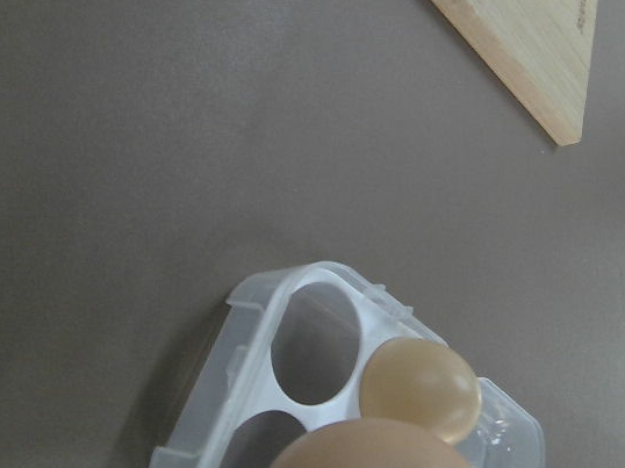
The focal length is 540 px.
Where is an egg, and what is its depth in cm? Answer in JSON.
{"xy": [361, 458], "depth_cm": 14.2}
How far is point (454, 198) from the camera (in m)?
0.307
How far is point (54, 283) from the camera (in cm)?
16.2
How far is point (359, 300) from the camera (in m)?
0.201
